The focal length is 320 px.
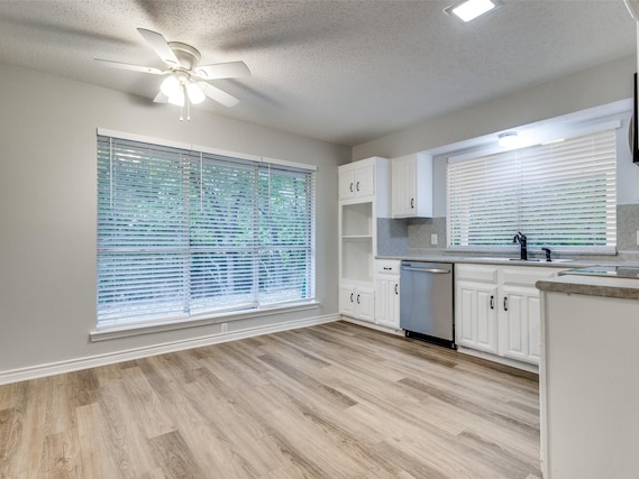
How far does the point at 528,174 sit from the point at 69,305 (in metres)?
4.66

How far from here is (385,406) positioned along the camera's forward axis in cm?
221

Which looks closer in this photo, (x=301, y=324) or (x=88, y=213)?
(x=88, y=213)

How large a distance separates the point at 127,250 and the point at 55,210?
2.17 ft

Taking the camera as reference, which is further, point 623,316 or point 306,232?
point 306,232

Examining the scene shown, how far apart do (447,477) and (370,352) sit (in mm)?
1751

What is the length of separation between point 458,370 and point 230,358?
2126 millimetres

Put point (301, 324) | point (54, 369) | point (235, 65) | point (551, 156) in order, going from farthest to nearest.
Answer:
point (301, 324) → point (551, 156) → point (54, 369) → point (235, 65)

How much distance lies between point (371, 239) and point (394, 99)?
2.10 metres

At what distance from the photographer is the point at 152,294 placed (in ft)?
10.7

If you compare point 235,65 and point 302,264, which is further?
point 302,264

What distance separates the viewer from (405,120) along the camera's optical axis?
391 centimetres

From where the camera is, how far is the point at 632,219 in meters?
2.73

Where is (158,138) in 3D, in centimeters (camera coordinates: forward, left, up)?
(324, 166, 104)

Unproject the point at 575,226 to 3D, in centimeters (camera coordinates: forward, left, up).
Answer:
(309, -243, 13)

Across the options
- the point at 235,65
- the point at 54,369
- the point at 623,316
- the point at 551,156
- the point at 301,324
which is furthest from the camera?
the point at 301,324

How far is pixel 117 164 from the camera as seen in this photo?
10.0 feet

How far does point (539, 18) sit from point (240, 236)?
3266 mm

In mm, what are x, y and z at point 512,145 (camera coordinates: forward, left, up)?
(3410, -2027, 991)

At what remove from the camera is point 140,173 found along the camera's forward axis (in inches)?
125

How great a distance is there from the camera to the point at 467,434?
1.90 meters

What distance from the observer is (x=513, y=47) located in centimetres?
243

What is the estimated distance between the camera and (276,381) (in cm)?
260
